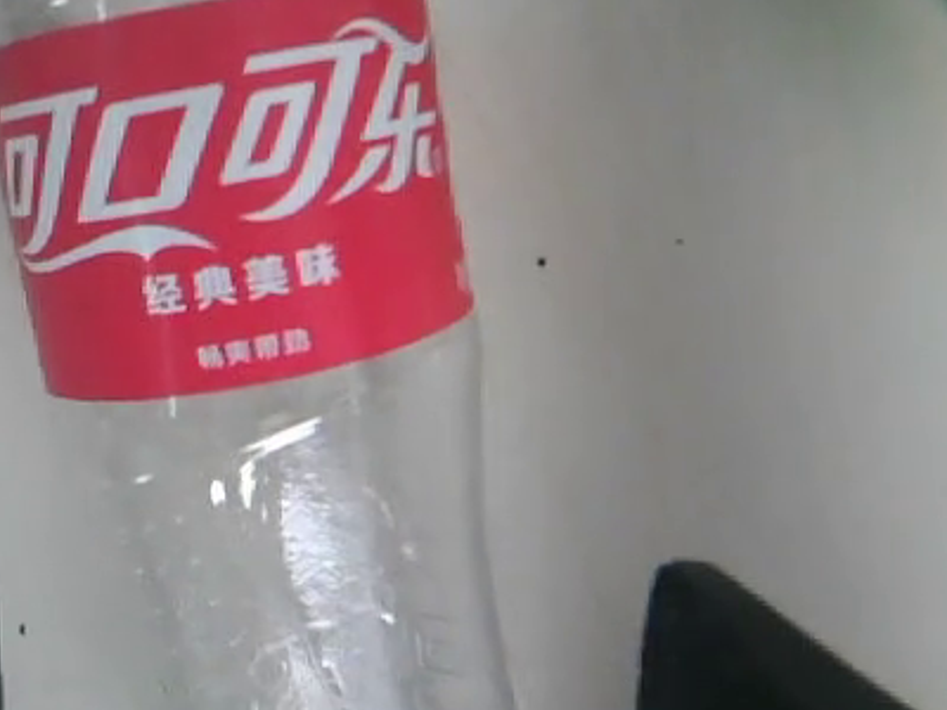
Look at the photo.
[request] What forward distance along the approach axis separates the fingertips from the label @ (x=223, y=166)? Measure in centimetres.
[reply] approx. 3.4 cm
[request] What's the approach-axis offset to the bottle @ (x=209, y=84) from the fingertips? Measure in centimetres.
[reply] approx. 3.6 cm
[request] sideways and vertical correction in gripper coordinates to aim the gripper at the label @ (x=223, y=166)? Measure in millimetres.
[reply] left by 12 mm, up by 43 mm
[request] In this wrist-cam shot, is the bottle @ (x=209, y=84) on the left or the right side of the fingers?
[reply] left
